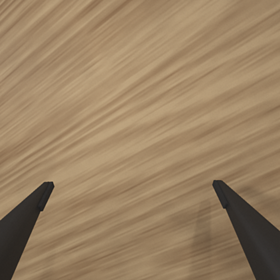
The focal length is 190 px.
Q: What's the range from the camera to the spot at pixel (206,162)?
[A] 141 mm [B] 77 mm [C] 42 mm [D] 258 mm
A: A
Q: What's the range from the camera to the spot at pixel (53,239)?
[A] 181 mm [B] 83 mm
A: A
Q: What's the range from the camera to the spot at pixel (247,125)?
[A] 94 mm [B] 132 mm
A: B
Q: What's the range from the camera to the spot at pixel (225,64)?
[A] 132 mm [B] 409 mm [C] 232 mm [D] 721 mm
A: A
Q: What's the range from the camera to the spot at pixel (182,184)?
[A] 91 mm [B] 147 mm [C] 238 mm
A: B
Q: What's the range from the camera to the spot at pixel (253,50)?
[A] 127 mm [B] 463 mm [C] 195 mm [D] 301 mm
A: A
